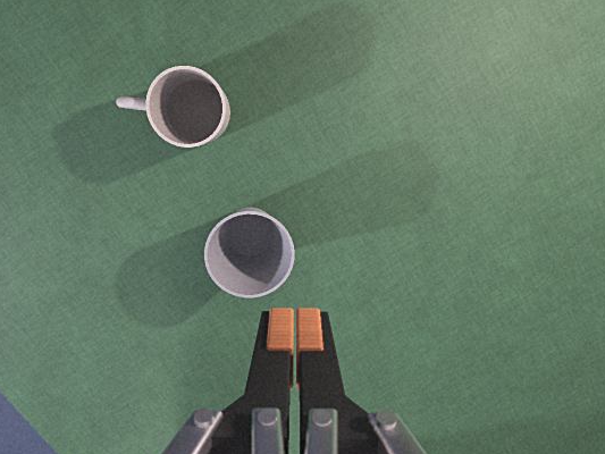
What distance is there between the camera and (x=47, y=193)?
49.1 centimetres

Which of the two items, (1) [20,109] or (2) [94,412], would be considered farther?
(2) [94,412]

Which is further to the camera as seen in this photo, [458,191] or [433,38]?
[458,191]

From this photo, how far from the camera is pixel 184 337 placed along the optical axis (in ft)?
1.79

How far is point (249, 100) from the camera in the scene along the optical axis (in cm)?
49.6

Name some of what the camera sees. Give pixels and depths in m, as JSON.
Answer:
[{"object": "mug", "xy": [184, 107], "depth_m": 0.485}, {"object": "cup", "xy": [249, 253], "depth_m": 0.530}]

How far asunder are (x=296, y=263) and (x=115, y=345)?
247 millimetres

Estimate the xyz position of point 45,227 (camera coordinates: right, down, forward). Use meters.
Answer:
(-0.297, 0.001, 0.499)

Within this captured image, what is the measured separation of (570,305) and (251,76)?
19.86 inches

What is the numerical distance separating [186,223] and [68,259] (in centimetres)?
14.5

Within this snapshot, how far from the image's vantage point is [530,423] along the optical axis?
634 millimetres

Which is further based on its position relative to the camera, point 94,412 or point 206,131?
point 94,412

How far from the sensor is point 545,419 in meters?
0.64

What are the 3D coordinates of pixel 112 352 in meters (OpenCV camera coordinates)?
(-0.237, 0.156, 0.540)

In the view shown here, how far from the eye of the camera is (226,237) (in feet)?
1.71

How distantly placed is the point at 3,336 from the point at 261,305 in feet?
1.03

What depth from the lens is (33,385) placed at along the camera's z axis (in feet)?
1.76

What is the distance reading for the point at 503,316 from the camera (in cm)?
59.2
